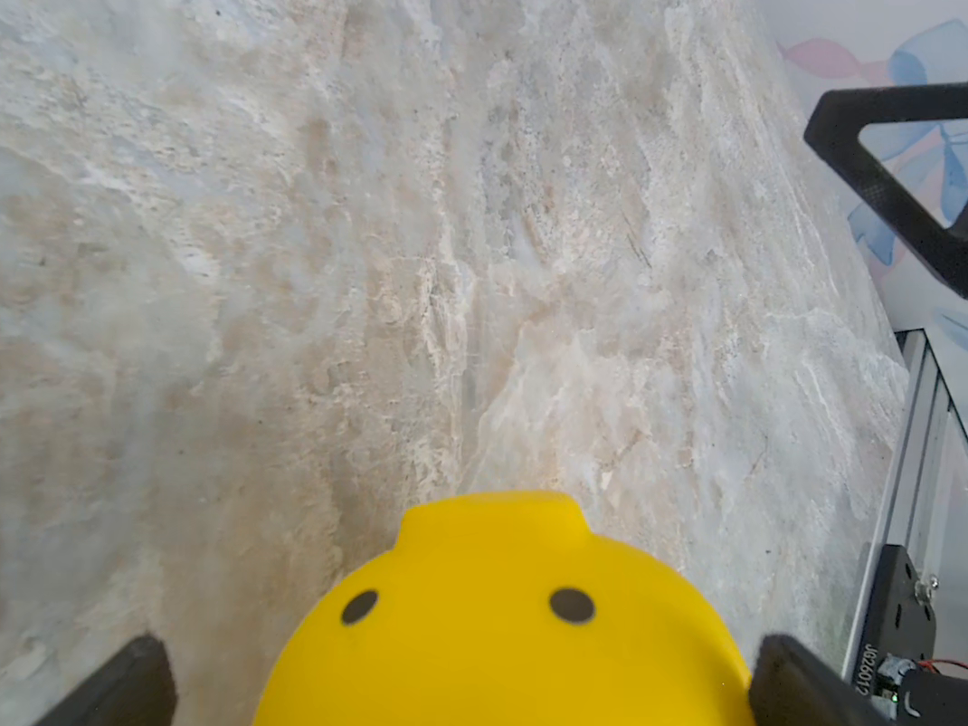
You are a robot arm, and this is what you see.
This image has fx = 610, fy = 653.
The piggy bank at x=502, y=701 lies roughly 1.3 cm from the fingertips.
